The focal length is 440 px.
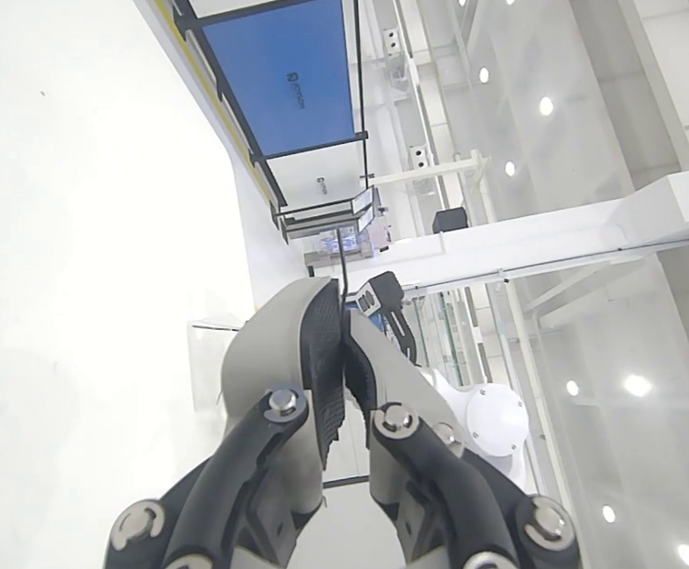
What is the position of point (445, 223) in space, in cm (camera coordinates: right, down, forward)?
(106.7, -63.8, 444.6)

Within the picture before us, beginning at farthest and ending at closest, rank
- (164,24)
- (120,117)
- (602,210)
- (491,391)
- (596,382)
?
(596,382) → (602,210) → (164,24) → (491,391) → (120,117)

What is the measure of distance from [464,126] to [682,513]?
458.2 cm

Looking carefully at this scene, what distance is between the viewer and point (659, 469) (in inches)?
138.47

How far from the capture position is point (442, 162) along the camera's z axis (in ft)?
18.436

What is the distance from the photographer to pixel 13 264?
0.723 ft

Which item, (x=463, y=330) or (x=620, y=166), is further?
(x=463, y=330)

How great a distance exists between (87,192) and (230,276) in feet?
1.015

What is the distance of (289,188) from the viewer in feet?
13.503

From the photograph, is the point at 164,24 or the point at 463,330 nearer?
the point at 164,24

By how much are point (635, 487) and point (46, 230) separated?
4950mm

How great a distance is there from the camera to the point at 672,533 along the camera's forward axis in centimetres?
341.5

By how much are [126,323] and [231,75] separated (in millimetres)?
2793

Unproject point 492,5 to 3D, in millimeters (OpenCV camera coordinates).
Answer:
(1609, -3042, 4719)

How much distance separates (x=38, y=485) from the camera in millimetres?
203

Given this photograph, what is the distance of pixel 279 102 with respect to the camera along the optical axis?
3018 millimetres

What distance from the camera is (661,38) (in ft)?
10.395
